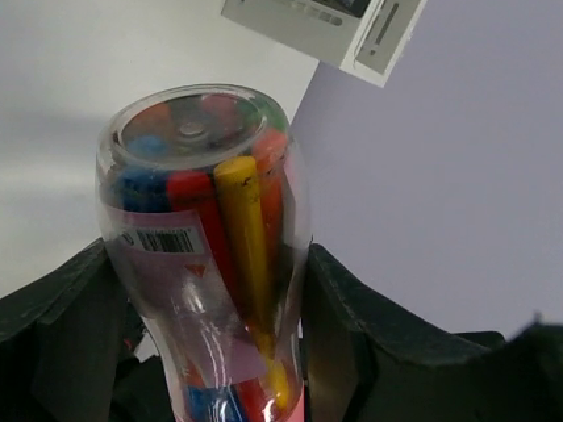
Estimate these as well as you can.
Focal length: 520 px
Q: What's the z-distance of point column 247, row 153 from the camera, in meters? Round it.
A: 0.11 m.
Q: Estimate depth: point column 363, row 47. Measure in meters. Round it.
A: 0.48 m.
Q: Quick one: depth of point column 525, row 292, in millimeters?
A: 598 mm.
